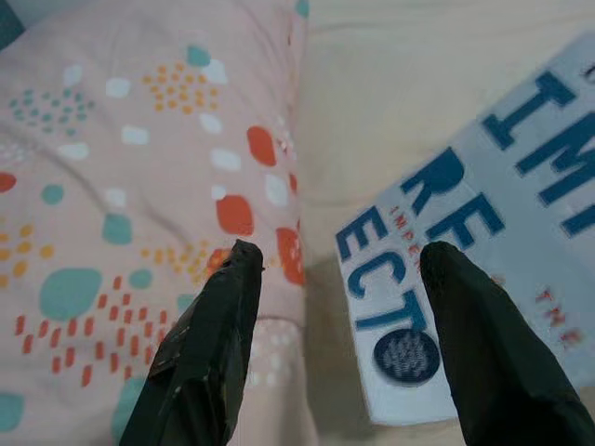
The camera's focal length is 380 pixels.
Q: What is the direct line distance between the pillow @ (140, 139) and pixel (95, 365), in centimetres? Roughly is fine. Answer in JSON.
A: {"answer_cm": 15}
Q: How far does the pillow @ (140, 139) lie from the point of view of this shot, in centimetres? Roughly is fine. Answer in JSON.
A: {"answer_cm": 26}
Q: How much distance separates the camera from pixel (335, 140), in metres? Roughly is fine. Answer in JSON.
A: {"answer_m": 0.45}
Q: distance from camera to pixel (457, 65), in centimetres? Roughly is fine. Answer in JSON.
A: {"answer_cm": 53}
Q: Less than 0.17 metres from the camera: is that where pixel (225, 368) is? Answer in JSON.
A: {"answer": true}
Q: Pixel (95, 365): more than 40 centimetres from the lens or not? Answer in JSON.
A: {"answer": false}
